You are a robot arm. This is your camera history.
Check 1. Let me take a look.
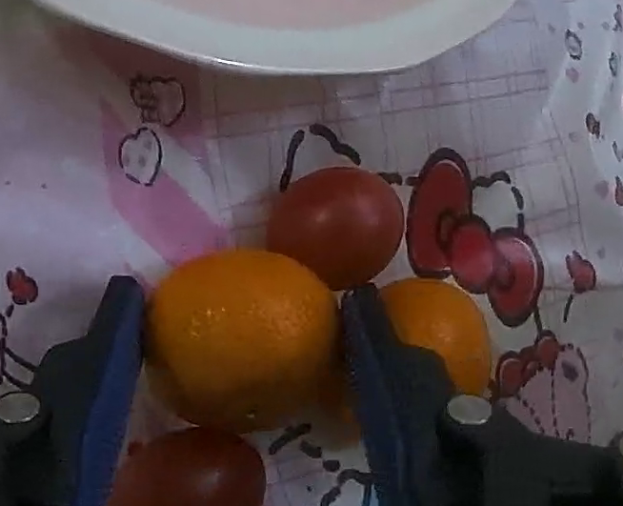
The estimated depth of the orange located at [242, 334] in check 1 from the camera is 11.0 centimeters.
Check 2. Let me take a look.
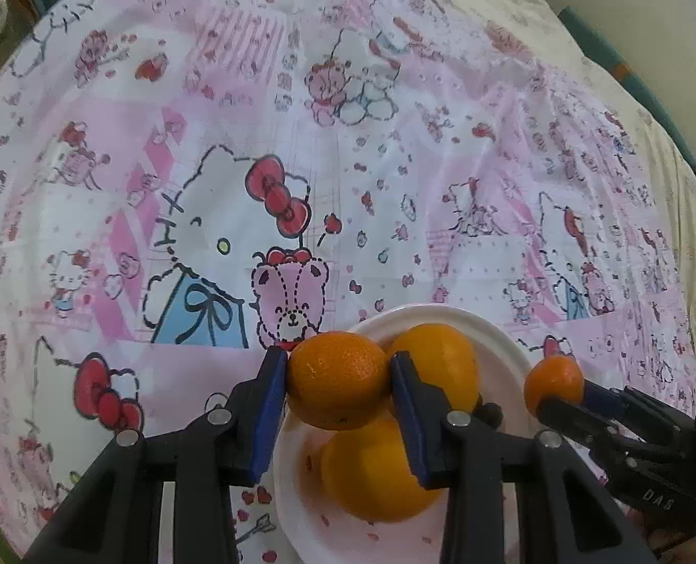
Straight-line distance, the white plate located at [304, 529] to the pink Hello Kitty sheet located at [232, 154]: 23.1 centimeters.
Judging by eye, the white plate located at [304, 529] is 12.5 centimeters from the camera.
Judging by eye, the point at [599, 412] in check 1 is 18.0 centimeters from the camera.
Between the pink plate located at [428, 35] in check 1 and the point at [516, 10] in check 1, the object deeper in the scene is the point at [516, 10] in check 1.
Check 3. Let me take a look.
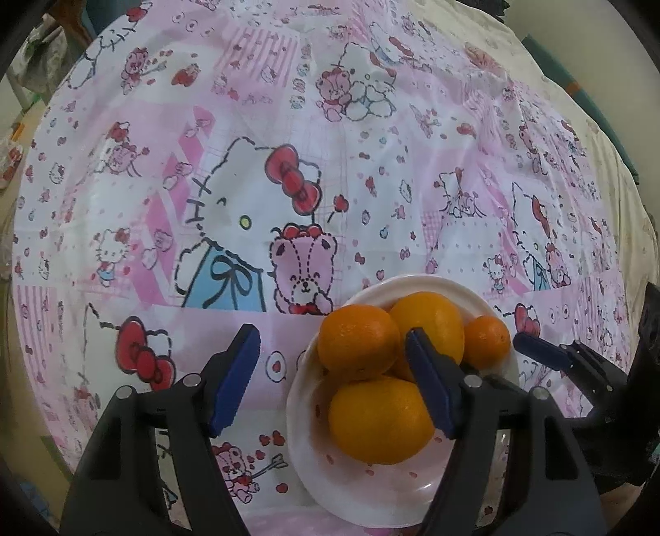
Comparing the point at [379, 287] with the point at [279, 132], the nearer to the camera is the point at [379, 287].
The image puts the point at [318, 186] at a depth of 18.1 centimeters.
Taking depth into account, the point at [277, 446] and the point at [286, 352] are 6.4 centimeters apart.
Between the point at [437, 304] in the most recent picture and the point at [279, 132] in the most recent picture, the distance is 17.6 centimeters.
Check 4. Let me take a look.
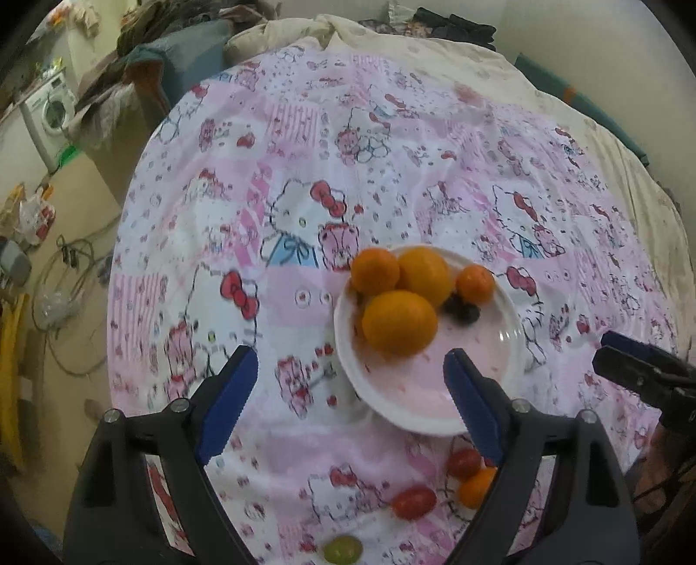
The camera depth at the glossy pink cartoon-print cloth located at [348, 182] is 33.4 centimeters.
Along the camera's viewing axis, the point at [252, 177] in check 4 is 30.8 centimeters out.
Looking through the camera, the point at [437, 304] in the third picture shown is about 14.2 centimeters away.
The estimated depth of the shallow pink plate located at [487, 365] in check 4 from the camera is 24.0 centimeters.
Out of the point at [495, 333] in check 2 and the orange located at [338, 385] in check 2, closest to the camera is the orange located at [338, 385] in check 2.
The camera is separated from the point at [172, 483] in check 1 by 11.4 centimeters.
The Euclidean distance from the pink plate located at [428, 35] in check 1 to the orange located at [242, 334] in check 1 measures 8.1 centimeters.
